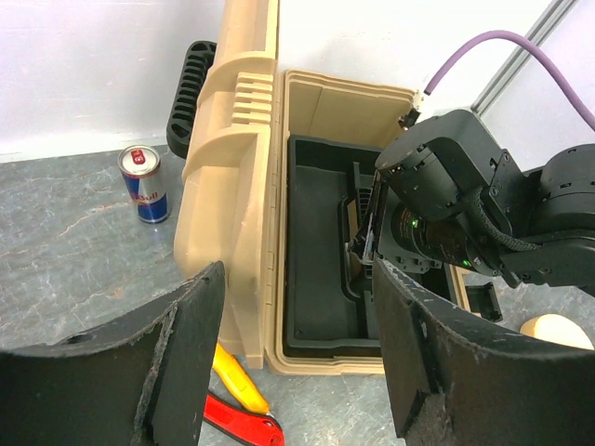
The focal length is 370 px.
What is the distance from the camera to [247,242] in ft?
0.487

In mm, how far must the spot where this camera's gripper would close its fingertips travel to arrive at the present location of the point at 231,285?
30

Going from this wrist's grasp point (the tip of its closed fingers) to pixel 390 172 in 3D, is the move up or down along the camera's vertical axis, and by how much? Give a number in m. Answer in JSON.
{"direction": "up", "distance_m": 0.055}

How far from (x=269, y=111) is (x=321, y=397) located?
17.22 inches

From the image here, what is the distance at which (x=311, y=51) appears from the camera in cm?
63.9

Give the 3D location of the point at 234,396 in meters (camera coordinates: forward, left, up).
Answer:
(0.468, 0.088, -0.223)

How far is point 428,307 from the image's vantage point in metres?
0.095

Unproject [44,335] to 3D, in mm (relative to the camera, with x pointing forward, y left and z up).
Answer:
(473, 340, -147)

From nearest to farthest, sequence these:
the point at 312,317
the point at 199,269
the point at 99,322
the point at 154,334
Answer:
the point at 154,334 → the point at 199,269 → the point at 312,317 → the point at 99,322

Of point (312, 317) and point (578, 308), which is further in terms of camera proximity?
point (578, 308)

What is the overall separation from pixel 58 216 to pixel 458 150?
0.579 meters

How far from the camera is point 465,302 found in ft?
1.387

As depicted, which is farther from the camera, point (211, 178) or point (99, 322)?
point (99, 322)

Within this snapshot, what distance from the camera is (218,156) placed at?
0.580ft

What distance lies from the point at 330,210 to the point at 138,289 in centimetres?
30.1

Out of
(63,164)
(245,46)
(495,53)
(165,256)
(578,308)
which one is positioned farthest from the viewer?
(495,53)

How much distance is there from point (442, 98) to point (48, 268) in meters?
0.864

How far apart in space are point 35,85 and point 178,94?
35.7cm

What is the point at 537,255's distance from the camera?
0.217 meters

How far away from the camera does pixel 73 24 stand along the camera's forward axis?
18.87 inches

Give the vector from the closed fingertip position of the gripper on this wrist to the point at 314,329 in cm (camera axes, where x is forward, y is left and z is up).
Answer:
(27.1, -1.5, -10.2)

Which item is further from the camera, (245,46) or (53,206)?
(53,206)

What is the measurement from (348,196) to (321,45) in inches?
11.86

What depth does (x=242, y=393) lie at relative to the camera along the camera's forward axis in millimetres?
468

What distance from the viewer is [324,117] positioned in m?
0.632

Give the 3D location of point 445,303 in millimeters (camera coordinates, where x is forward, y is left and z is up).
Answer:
(100, -39, -22)

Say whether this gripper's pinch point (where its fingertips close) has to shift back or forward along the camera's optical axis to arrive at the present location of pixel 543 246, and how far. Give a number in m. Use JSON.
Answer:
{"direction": "forward", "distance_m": 0.062}
